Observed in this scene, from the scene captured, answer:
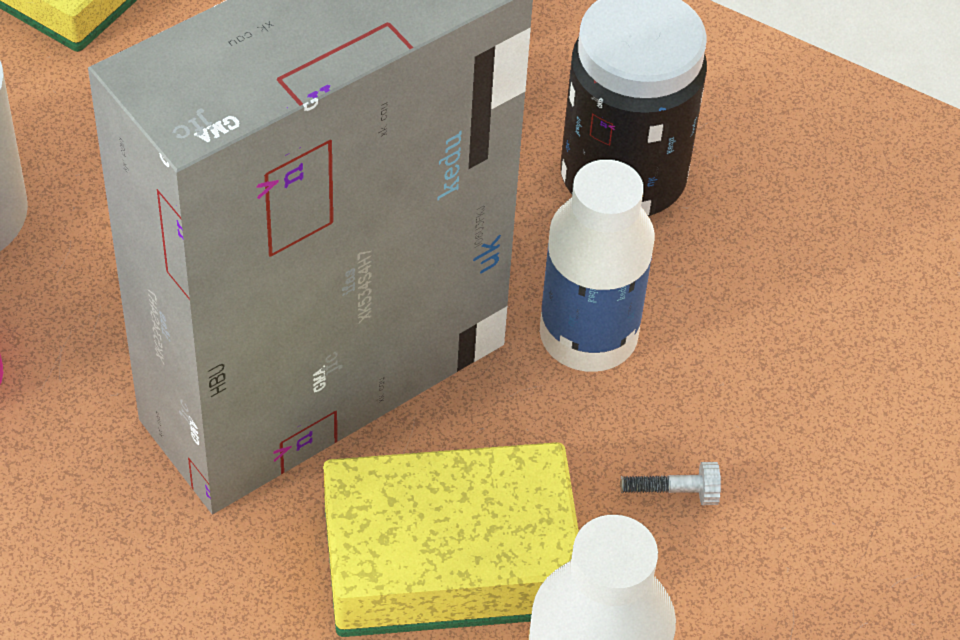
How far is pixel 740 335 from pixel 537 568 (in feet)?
0.599

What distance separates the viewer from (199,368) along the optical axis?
913mm

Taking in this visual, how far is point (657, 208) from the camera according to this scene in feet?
3.617

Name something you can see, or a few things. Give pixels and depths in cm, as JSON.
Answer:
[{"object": "sponge", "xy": [445, 536], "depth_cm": 95.9}, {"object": "box", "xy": [308, 217], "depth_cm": 88.6}]

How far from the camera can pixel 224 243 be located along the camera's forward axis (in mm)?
863

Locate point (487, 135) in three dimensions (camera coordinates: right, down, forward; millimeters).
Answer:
(3, -75, 926)

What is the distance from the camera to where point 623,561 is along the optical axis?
0.810 metres

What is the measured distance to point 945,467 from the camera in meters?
1.033

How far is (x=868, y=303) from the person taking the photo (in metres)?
1.086

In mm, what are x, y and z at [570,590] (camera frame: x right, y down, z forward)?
(33, 98, 827)

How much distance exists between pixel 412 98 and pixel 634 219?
0.500ft

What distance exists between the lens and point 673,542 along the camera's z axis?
1.004 m

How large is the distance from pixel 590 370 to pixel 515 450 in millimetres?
85

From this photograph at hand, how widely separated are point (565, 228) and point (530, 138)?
149 mm

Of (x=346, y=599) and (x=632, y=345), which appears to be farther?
(x=632, y=345)

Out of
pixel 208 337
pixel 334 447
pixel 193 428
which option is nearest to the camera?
pixel 208 337

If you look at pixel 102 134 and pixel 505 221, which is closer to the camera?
pixel 102 134

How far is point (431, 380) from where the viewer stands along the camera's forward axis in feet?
3.420
